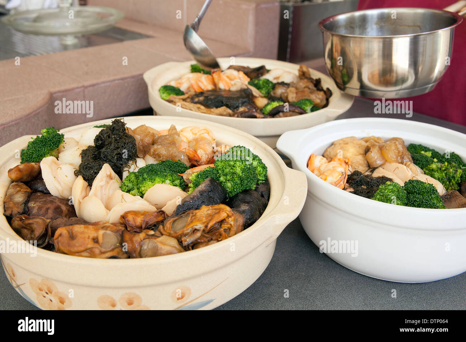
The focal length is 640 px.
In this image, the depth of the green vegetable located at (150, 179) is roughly 759mm.
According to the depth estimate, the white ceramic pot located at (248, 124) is 914mm from the camera.
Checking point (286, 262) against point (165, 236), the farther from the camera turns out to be point (286, 262).
